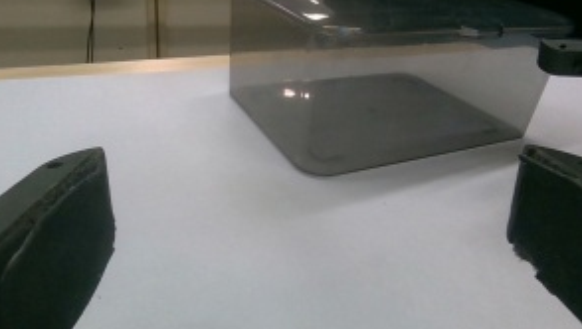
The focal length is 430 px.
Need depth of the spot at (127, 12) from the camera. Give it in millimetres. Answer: 1378 mm
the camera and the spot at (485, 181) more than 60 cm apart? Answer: no
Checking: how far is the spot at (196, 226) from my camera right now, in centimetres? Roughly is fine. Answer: 24 cm
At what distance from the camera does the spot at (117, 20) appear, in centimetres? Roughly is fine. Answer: 137 cm
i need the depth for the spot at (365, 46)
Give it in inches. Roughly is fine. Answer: 10 in
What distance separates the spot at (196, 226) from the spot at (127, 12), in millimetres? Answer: 1356 mm
